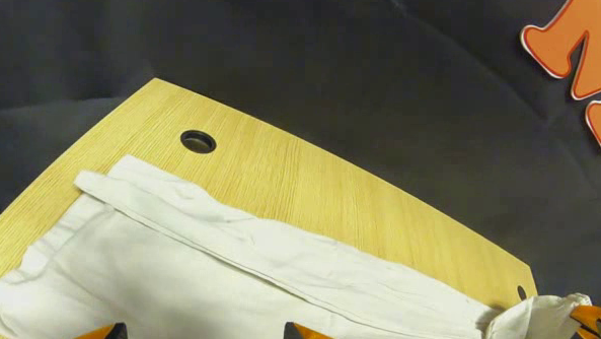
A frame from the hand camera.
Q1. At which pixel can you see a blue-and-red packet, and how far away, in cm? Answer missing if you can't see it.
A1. missing

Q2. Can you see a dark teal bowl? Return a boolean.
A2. false

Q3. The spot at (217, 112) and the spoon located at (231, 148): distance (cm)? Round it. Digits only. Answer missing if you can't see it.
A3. missing

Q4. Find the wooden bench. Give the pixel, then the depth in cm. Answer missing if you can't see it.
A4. (269, 179), 49cm

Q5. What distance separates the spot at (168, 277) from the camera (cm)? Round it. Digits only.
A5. 28

